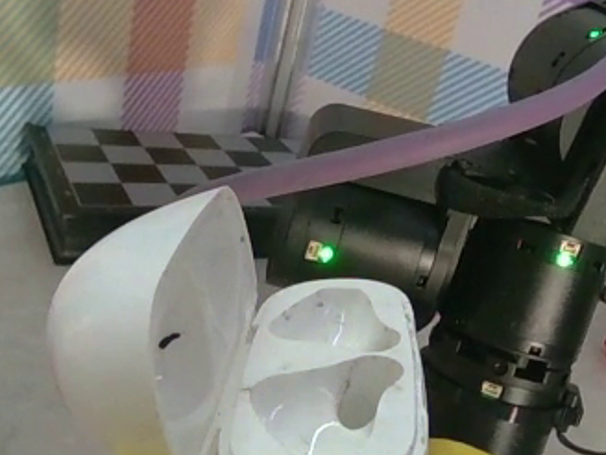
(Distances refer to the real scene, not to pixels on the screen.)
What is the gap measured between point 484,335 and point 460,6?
0.63m

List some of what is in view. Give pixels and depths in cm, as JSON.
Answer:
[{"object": "open charging case", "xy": [313, 407], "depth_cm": 7.4}]

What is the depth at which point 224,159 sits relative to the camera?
693 millimetres

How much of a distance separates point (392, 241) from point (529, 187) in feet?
0.16

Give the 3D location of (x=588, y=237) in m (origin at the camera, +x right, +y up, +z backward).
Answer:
(0.092, -0.003, -0.230)

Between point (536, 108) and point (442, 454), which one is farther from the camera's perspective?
point (536, 108)

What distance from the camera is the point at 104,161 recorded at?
24.68 inches

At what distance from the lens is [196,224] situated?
7.5 centimetres

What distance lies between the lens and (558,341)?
259mm

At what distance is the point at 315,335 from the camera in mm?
86

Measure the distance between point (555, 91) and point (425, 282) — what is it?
8.2 centimetres

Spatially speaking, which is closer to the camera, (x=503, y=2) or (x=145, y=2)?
(x=145, y=2)

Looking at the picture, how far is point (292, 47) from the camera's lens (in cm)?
92.0

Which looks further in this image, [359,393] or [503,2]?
[503,2]

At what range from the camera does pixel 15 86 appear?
0.64 meters

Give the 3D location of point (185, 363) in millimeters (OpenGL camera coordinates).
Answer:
(-11, -13, -69)

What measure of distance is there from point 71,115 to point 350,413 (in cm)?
67.8

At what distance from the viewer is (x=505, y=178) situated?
0.795ft
